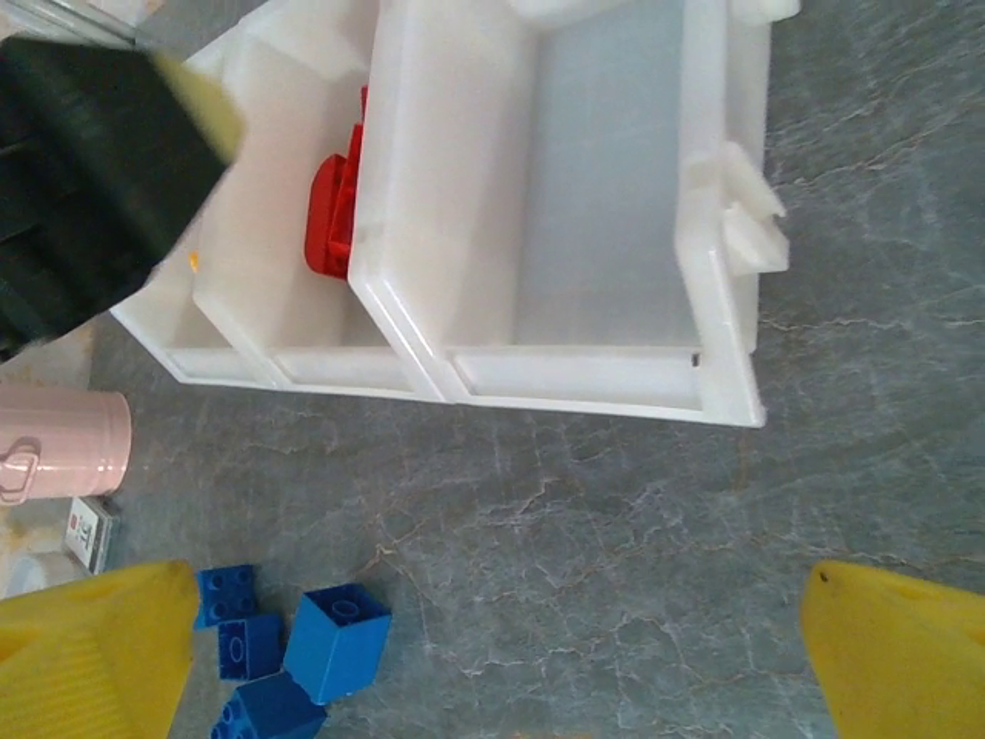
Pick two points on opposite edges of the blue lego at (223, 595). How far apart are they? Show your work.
Physical span ≈ 2.8 cm
Opposite edges: (221, 569), (225, 619)
Span in the image = √((225 − 221)² + (619 − 569)²) = 50 px
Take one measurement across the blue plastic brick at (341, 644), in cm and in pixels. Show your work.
Physical span ≈ 4.3 cm
Opposite edges: (293, 631), (380, 655)
Span in the image = √((380 − 293)² + (655 − 631)²) = 90 px
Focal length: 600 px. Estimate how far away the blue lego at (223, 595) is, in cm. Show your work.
Distance from the camera = focal length × physical span / span in the image = 600 × 2.8 / 50 = 33.6 cm
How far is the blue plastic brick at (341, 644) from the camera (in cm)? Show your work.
Distance from the camera = focal length × physical span / span in the image = 600 × 4.3 / 90 = 28.7 cm
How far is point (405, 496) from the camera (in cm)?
29.6
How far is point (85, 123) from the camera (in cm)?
15.4
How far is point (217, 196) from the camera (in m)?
0.290
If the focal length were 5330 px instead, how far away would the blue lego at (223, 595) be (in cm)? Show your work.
Distance from the camera = focal length × physical span / span in the image = 5330 × 2.8 / 50 = 298.5 cm
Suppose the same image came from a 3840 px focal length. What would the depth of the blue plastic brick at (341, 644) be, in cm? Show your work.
Distance from the camera = focal length × physical span / span in the image = 3840 × 4.3 / 90 = 183.5 cm
